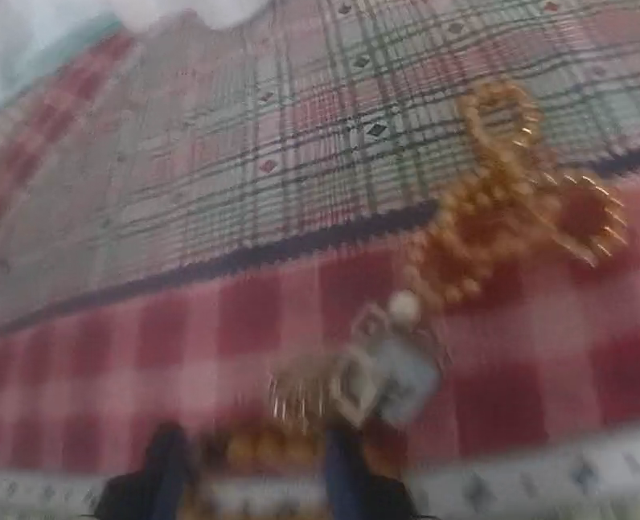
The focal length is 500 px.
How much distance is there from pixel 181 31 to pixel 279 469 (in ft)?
1.04

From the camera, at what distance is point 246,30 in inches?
11.71

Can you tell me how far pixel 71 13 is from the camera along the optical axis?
0.42 m

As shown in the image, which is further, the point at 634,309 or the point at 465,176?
the point at 465,176

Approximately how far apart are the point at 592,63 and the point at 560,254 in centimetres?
9.7

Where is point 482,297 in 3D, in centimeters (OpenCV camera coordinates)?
(5.5, 1.2, 16.1)

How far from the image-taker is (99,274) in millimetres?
249

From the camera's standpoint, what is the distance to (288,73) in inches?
10.18

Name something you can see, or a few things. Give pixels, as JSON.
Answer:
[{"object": "wooden bracelet", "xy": [261, 448]}]

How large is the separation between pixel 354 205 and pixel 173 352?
0.326ft

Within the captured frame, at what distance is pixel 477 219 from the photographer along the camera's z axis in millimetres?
170

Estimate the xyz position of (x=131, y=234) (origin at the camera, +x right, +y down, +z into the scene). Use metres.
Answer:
(-0.101, -0.015, 0.252)

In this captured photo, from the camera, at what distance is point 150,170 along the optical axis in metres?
0.27

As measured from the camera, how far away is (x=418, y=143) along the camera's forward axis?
0.660 feet

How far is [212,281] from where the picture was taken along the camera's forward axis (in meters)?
0.21

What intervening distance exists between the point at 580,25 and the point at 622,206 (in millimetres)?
103

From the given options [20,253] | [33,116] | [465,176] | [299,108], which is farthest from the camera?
[33,116]

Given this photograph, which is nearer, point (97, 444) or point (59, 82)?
point (97, 444)
